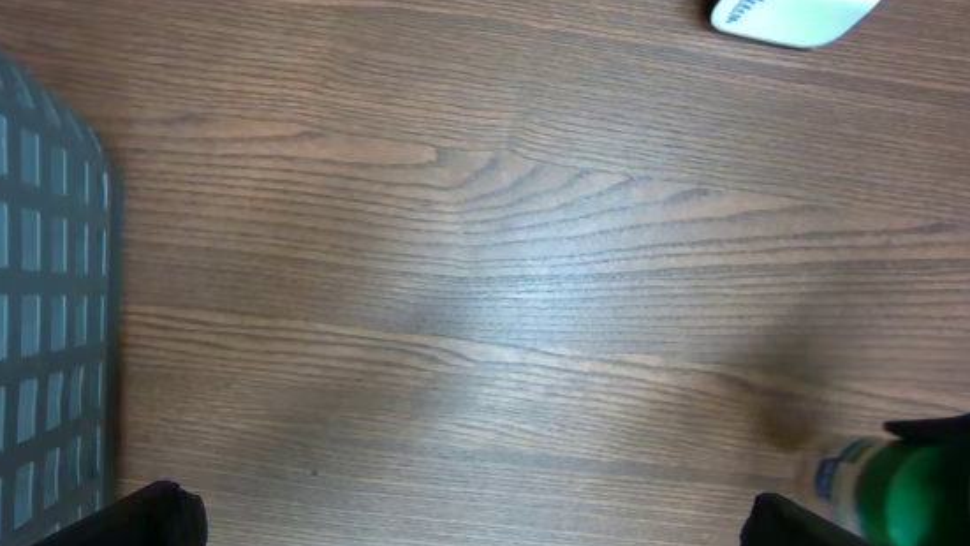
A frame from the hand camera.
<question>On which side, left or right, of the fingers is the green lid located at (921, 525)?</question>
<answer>That's right.</answer>
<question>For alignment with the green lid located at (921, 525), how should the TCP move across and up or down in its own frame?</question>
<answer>The gripper should go 213 mm to the right and 134 mm down.</answer>
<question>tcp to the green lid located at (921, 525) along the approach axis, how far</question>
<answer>125 mm from the fingertips.</answer>
